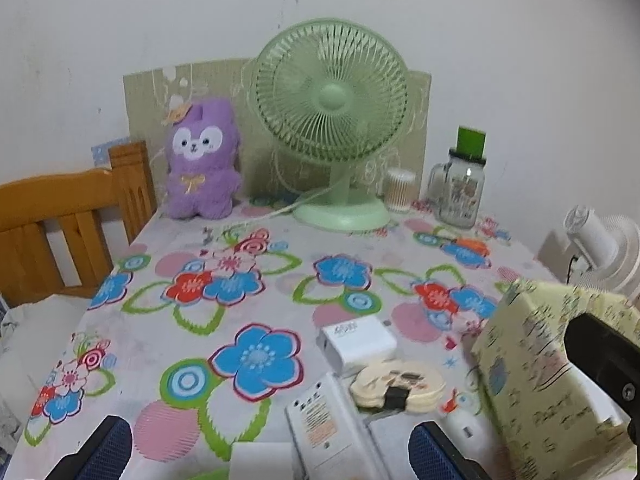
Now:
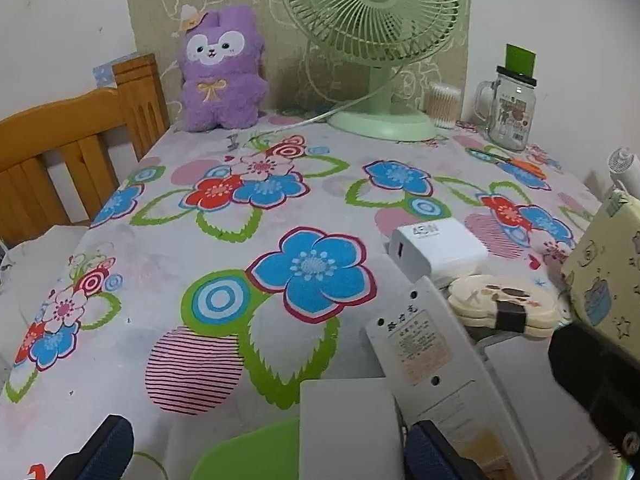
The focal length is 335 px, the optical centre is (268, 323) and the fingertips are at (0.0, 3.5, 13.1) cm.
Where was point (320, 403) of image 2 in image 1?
[244, 456]
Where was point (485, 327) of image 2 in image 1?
[376, 406]
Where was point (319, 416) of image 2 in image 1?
[243, 463]
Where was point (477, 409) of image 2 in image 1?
[351, 466]
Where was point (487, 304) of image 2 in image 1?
[380, 389]
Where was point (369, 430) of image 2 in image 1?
[275, 473]
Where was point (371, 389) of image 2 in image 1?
[280, 448]
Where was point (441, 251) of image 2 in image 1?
[354, 346]
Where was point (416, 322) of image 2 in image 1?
[318, 404]
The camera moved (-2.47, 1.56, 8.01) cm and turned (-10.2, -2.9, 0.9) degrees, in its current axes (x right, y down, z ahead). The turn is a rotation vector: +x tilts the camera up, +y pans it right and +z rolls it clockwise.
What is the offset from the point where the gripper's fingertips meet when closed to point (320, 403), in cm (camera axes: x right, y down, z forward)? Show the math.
Same point in image 1: (244, 456)
Lens distortion: small
Corrected for the turn = (244, 456) rotated by (10.2, 2.9, -0.9) degrees = (263, 391)
Disparity in x = 263 - 320 = -57 px
Pixels from centre = 263 - 268 = -5 px
Depth = (focal length * move right - pixels from centre * move ahead) / disparity = (335 * (-2.47) - (-5) * 8.01) / (-57) = (-827.45 - (-40.05)) / (-57) = -787.4 / (-57) = 13.8 cm
Right of the camera = (x - centre x) * depth / focal length = (320 - 268) * 13.8 / 335 = 2.1 cm
Down from the camera = (y - centre y) * depth / focal length = (403 - 323) * 13.8 / 335 = 3.3 cm
Offset = (right, down, depth) - fingertips = (2.1, 3.3, 13.8) - (0.0, 3.5, 13.1) = (2.1, -0.2, 0.7) cm
Between the fingers? maybe
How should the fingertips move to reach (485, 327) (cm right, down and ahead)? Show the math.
Same point in image 1: (376, 406)
Lens distortion: too large to triangulate
Estimated depth: about 15.0 cm
Right of the camera: about 11.5 cm
Down from the camera: about 0.2 cm
Offset = (right, down, depth) - fingertips = (11.5, 0.2, 15.0) - (0.0, 3.5, 13.1) = (11.5, -3.3, 1.9) cm
Between the fingers? no
